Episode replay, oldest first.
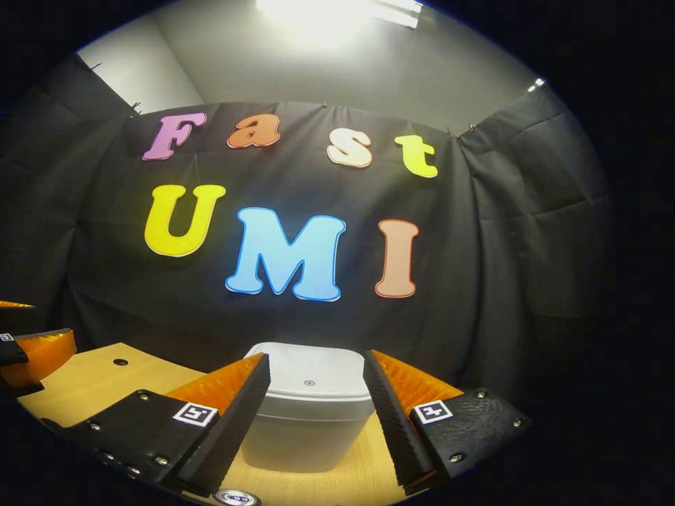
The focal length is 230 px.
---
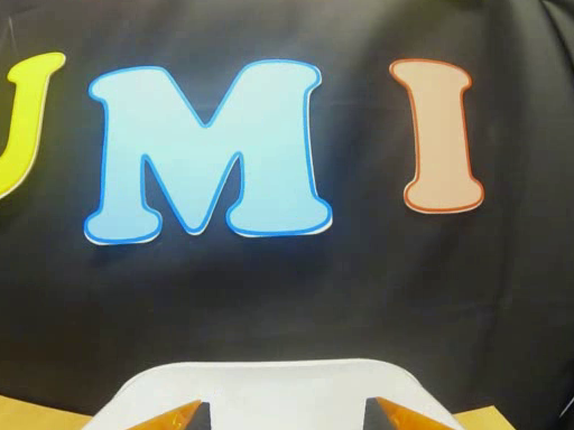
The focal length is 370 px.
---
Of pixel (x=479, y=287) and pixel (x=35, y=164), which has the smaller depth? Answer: pixel (x=35, y=164)
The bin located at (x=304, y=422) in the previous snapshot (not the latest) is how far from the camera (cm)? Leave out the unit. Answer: 17.7
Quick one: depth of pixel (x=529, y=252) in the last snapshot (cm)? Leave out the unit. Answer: 53.2
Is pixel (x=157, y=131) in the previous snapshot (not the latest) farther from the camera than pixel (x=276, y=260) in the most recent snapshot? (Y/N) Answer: Y
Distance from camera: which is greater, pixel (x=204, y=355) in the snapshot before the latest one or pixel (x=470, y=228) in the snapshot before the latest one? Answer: pixel (x=470, y=228) in the snapshot before the latest one
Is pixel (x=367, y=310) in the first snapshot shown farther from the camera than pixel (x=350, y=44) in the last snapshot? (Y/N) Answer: Y
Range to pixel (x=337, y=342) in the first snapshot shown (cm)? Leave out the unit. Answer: 65.2
